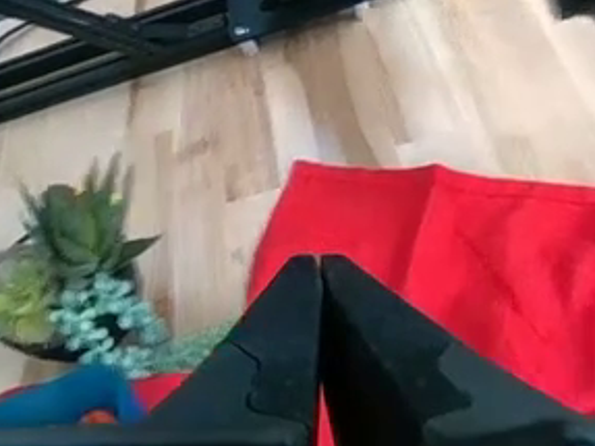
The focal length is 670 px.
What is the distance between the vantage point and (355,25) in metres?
0.584

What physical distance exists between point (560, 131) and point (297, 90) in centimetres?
20.8

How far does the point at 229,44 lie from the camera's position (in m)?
0.613

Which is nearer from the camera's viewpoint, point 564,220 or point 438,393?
point 438,393

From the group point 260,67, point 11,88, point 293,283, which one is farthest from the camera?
point 11,88

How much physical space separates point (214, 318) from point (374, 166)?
0.156 metres

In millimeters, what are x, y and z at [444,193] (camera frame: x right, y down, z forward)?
(97, -20, 452)

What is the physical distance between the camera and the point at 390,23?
572 millimetres

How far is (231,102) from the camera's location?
574 mm

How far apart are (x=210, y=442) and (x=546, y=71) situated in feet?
1.675

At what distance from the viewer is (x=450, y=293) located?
416 millimetres

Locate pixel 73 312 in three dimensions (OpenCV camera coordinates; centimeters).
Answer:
(-13.7, 5.4, 41.1)

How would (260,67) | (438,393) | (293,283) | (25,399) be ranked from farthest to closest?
(260,67), (25,399), (293,283), (438,393)

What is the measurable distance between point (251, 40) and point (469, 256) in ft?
0.937

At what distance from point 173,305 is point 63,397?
10.4cm

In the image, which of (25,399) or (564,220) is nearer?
(25,399)

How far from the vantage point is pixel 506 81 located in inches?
19.68

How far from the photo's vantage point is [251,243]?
482 mm

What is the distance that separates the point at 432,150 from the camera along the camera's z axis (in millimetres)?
484

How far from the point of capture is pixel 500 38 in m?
0.526

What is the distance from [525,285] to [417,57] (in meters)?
0.221

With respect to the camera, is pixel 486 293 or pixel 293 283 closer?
pixel 293 283

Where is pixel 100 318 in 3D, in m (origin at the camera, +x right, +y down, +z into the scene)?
(-0.122, 0.058, 0.414)
